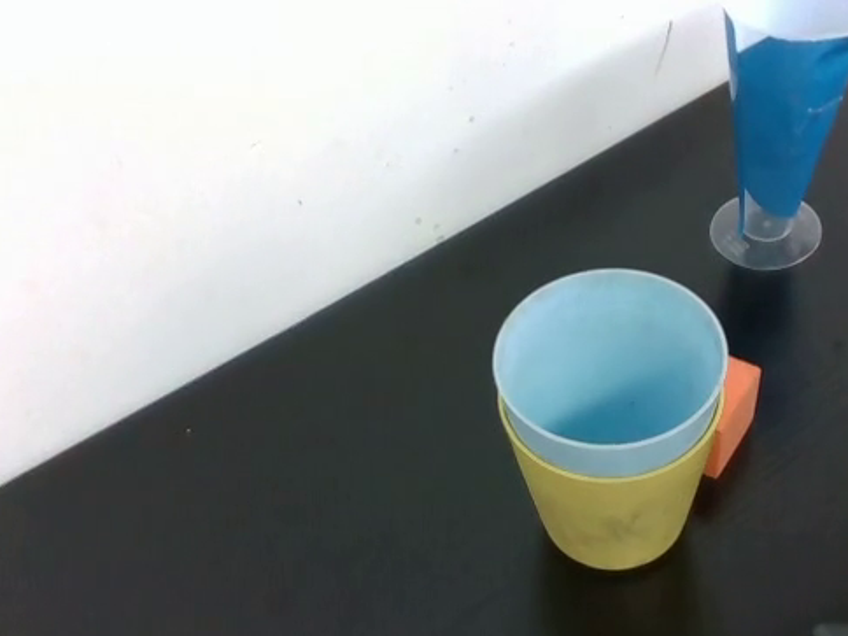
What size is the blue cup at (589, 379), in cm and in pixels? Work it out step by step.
True span ≈ 7.7 cm
Endpoints: (505, 406), (724, 337)
Span in the image = √((724 - 505)² + (406 - 337)²) = 230 px
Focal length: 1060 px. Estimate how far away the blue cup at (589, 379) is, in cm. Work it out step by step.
Depth = focal length × true span / span in the image = 1060 × 7.7 / 230 = 35.5 cm
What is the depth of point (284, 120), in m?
0.463
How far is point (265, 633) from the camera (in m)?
0.442
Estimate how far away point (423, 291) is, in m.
0.557
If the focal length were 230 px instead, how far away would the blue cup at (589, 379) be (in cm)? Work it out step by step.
Depth = focal length × true span / span in the image = 230 × 7.7 / 230 = 7.7 cm
